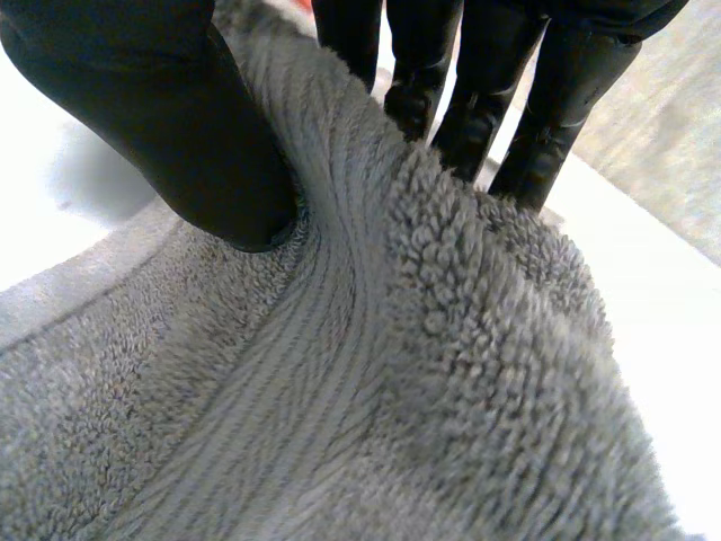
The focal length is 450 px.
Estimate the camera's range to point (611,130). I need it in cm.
around 63.1 centimetres
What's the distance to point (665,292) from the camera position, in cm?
around 38.6 centimetres
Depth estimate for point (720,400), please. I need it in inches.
around 11.1 inches
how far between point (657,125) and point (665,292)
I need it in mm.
around 325 millimetres
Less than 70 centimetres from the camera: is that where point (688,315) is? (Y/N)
Y
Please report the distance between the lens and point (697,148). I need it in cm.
around 56.7 centimetres
